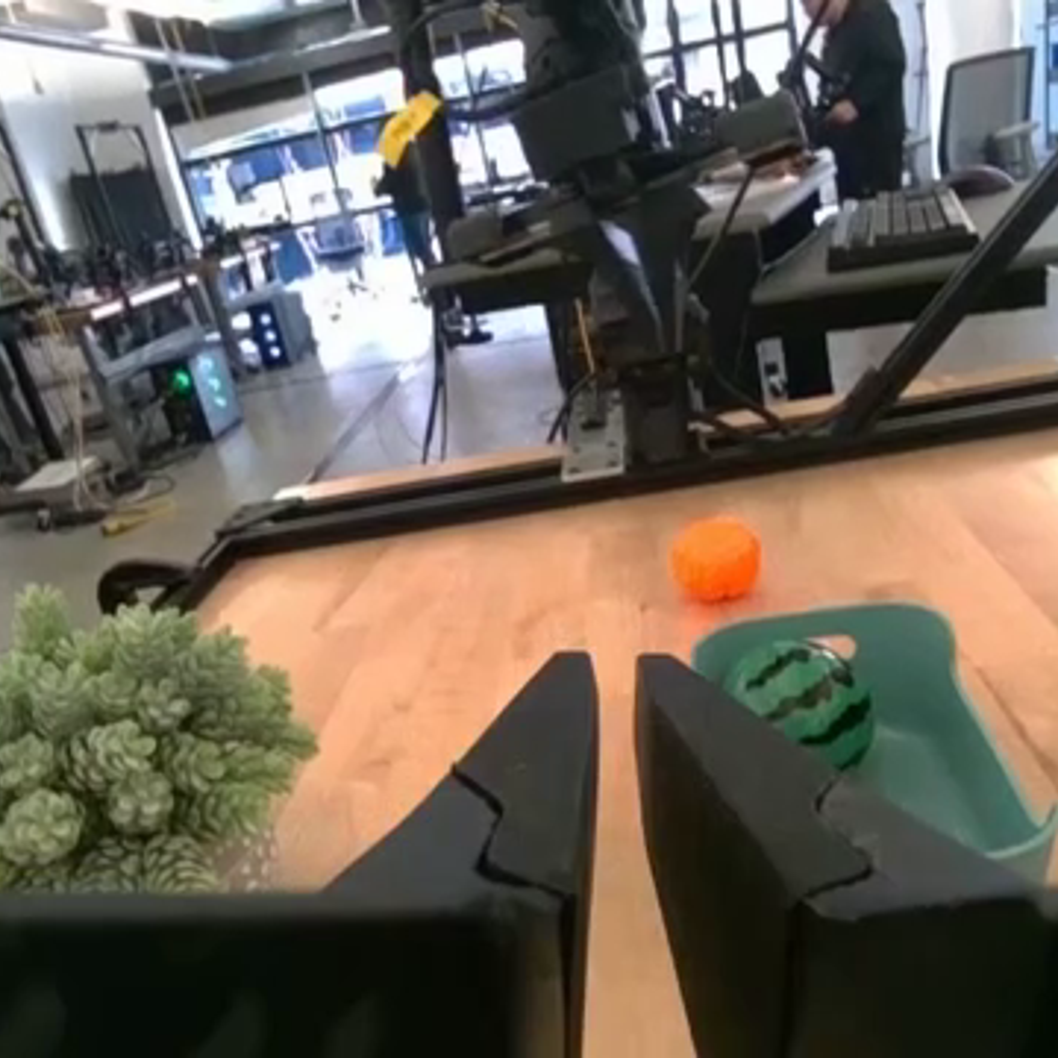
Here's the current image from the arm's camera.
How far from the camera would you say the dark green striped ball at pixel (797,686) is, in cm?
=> 34.8 centimeters
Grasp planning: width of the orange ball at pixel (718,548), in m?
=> 0.049 meters
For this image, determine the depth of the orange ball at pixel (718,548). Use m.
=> 0.537 meters
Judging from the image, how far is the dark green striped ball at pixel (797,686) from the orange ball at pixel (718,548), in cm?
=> 19.6 centimeters
